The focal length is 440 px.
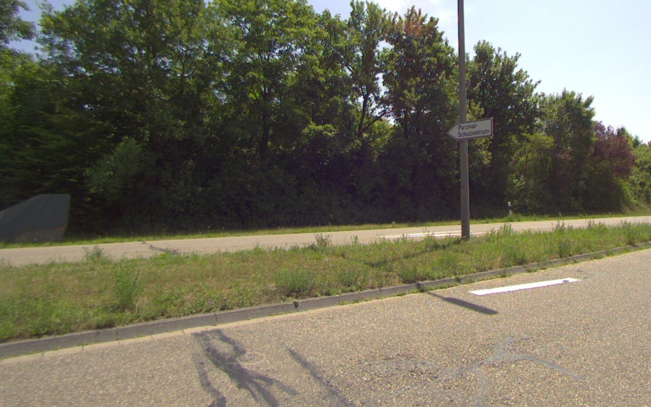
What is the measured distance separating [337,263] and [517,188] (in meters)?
29.4

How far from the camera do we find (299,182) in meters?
25.3

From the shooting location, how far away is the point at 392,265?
25.0 ft

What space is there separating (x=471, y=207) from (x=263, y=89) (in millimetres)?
16079

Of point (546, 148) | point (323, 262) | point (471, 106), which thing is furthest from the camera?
point (546, 148)

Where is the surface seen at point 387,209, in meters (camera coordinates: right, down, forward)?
(3.74, 0.34, 26.10)

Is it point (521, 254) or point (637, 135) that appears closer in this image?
point (521, 254)

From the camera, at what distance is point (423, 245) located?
385 inches

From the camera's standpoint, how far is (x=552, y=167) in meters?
36.6

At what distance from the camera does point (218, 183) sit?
21.8 metres

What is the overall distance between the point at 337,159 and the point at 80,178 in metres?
13.4

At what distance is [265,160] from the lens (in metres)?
26.4

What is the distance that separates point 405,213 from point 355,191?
11.4 ft

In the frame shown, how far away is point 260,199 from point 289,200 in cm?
156

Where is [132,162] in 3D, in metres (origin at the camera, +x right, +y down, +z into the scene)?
(-8.18, -1.70, 19.76)

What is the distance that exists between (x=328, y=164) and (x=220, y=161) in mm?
6202

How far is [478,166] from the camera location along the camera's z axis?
105 feet

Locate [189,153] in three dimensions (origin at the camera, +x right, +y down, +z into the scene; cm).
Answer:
(-756, -269, 2567)

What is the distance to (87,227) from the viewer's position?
65.5 feet

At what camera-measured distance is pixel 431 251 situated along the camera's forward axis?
9123 mm

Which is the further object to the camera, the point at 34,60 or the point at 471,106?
the point at 471,106

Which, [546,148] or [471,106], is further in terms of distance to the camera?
[546,148]

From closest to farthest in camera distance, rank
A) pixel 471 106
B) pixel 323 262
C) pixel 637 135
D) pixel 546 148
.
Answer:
pixel 323 262, pixel 471 106, pixel 546 148, pixel 637 135
